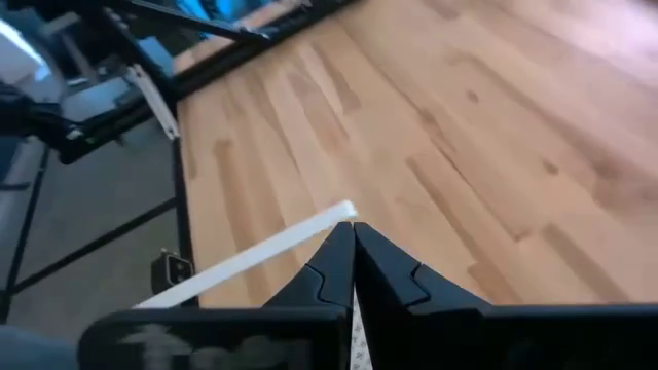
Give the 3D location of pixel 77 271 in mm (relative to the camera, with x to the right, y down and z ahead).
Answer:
(-1328, 475, 1759)

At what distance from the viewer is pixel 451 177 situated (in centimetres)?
40.1

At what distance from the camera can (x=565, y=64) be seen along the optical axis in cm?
43.2

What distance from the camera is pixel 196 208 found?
51.9 centimetres

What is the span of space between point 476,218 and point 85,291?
6.403 ft

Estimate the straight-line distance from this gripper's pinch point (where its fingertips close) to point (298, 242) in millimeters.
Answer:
139

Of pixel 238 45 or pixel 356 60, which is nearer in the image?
pixel 356 60

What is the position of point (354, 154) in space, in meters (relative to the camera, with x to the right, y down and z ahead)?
(0.037, -0.039, 0.471)

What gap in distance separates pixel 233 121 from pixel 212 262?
26.9 cm

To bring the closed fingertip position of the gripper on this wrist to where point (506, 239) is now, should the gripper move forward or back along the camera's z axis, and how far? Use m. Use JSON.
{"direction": "forward", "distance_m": 0.233}

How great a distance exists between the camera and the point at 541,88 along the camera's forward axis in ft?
1.39

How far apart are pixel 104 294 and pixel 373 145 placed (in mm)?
1713

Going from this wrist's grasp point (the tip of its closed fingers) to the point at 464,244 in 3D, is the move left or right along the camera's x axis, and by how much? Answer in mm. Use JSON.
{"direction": "right", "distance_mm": 135}

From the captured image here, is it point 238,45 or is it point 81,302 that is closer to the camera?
point 238,45

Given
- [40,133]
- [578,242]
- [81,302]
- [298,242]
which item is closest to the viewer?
[298,242]

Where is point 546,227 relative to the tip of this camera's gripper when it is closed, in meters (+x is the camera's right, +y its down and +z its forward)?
(0.210, 0.027, 0.226)

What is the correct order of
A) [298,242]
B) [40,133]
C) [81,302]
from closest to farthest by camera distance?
[298,242], [40,133], [81,302]

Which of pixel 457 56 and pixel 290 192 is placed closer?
pixel 290 192

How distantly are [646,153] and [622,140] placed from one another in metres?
0.02

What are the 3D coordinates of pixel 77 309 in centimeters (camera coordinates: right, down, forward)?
(-121.2, 61.8, 160.5)

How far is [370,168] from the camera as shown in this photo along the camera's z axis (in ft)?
1.48

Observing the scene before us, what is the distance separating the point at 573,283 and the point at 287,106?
0.46 m

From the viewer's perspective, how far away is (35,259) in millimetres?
1936

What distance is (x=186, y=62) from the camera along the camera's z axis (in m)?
0.77

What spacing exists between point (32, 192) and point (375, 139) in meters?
2.89

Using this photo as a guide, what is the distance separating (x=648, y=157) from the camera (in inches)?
13.29

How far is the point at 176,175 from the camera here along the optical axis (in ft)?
1.91
